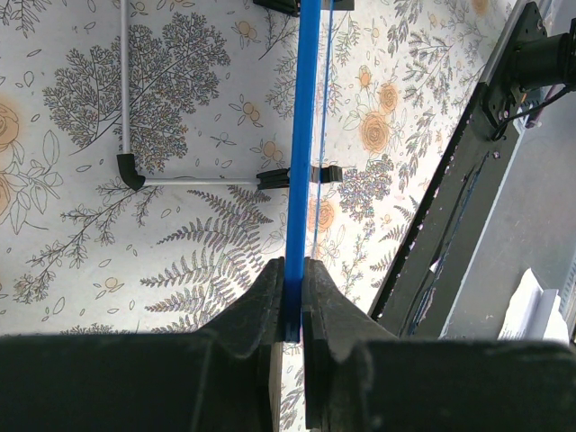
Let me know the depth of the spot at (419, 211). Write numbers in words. forty-five centimetres
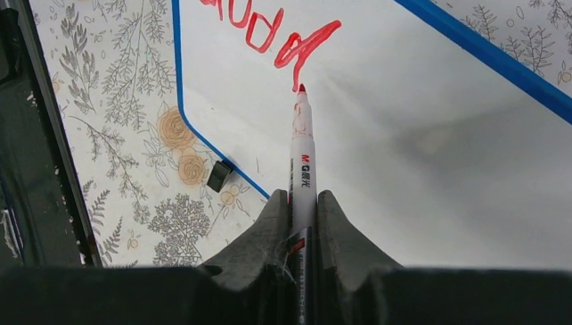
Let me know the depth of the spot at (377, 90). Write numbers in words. seventeen centimetres
